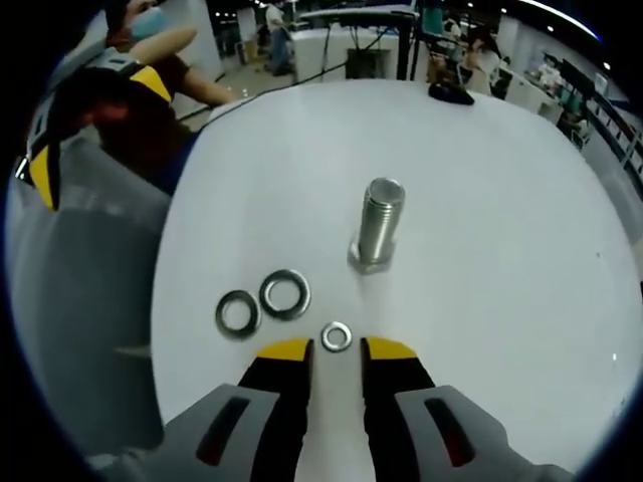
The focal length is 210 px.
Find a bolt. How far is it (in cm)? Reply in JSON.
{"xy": [377, 227], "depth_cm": 10.7}
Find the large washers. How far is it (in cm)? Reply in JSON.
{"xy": [237, 312], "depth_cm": 13.5}
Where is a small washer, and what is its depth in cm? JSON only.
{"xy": [336, 336], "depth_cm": 12.6}
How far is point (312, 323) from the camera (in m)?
0.130
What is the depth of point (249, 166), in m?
0.210
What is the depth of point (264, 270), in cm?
15.0
